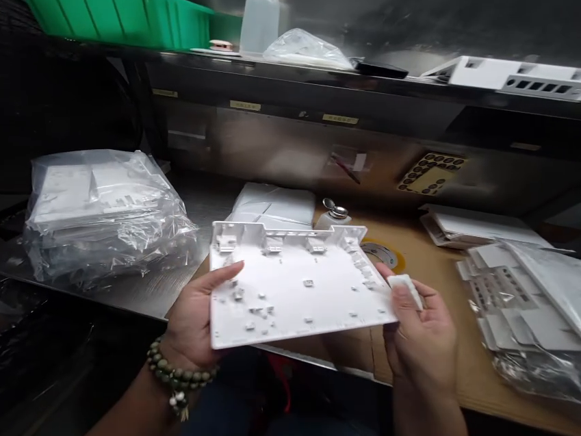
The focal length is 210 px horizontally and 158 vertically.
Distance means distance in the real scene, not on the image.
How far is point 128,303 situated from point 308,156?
642mm

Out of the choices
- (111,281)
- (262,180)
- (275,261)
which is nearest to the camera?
(275,261)

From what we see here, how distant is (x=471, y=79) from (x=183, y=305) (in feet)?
1.63

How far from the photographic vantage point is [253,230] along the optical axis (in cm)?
26.6

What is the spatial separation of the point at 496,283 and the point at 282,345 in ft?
1.37

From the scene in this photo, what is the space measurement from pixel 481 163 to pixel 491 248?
0.27 meters

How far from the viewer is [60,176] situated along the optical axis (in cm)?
29.6

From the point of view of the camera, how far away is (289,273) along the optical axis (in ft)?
0.88

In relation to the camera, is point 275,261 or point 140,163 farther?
point 140,163

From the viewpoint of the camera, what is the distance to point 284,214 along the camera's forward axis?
0.56m

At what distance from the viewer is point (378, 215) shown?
0.71 metres

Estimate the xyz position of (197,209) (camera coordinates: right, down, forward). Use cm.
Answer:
(-25.9, -3.3, 57.3)

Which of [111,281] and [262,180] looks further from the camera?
[262,180]

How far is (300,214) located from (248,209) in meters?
0.14

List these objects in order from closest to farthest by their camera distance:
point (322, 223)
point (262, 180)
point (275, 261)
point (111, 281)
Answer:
point (275, 261), point (111, 281), point (322, 223), point (262, 180)

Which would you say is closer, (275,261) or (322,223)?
(275,261)

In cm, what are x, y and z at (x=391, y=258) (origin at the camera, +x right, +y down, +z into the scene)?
(21.3, 11.1, 49.2)

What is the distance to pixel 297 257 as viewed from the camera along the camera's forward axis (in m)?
0.29

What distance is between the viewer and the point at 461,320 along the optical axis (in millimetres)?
440

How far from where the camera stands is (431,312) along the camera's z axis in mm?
271

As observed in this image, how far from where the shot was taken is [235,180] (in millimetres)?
727

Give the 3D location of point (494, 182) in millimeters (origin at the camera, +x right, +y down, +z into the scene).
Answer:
(516, -123, 610)

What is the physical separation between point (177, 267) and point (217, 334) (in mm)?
261
